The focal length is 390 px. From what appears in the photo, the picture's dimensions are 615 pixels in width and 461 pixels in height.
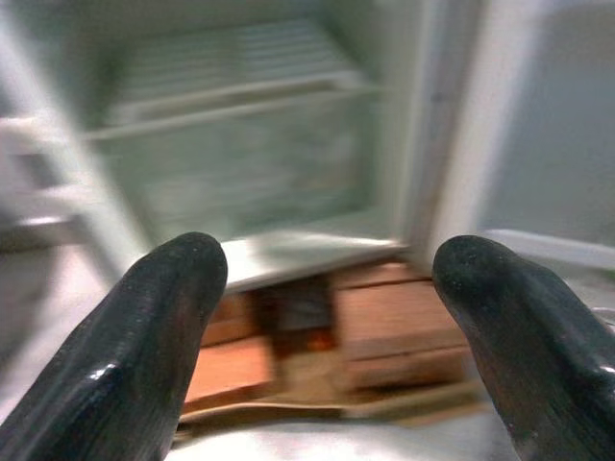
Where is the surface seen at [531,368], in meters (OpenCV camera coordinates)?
(0.038, 0.024, 0.067)

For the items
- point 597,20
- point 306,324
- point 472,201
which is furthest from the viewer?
point 306,324

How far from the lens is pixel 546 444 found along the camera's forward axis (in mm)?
66

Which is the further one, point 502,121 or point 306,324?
point 306,324

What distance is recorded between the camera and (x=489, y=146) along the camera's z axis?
0.357 m

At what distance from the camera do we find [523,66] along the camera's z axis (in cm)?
29.8

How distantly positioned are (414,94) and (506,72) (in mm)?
152

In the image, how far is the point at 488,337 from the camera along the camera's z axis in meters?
0.081

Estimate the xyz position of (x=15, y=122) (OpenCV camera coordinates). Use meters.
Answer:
(-0.258, -0.096, 0.338)

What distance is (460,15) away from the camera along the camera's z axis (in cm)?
35.9

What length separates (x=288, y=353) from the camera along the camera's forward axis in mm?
775

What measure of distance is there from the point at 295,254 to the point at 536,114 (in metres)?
0.386

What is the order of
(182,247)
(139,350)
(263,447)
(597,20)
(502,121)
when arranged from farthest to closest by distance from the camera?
(263,447) > (502,121) > (597,20) > (182,247) > (139,350)

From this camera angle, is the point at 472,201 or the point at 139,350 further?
the point at 472,201

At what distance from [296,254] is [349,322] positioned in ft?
0.433

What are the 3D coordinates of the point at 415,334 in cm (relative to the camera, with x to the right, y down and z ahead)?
(15.2, 14.9, 56.2)

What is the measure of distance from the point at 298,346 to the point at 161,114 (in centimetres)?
51.8

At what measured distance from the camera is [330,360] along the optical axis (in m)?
0.759

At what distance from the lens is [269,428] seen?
66.8 cm

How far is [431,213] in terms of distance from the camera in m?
0.510

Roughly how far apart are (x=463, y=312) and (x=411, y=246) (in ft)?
1.692

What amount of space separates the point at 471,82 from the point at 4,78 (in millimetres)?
413
